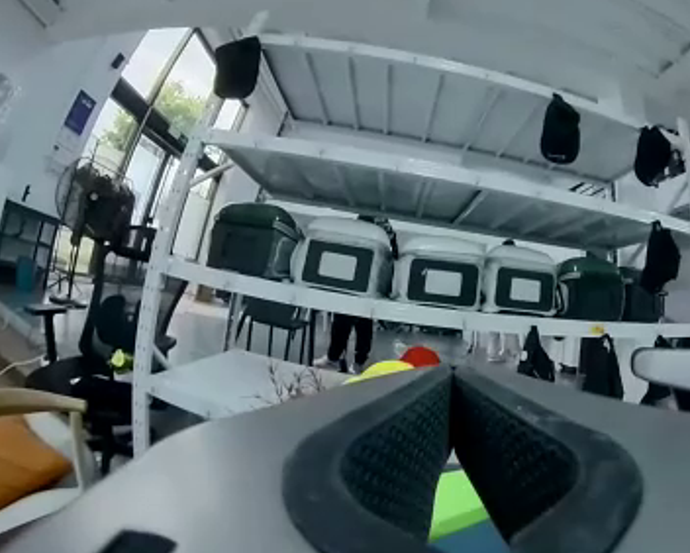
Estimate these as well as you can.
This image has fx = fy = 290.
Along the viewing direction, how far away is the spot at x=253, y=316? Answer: approx. 2.28 meters
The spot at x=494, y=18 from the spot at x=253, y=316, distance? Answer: approx. 2.69 meters
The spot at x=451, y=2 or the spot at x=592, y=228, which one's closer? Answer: the spot at x=592, y=228
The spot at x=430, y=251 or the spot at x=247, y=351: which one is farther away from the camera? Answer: the spot at x=247, y=351
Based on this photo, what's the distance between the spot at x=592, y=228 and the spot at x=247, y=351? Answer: approx. 1.69 meters
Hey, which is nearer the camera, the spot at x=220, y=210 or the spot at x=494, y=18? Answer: the spot at x=220, y=210
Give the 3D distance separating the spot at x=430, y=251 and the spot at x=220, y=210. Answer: approx. 0.75 meters
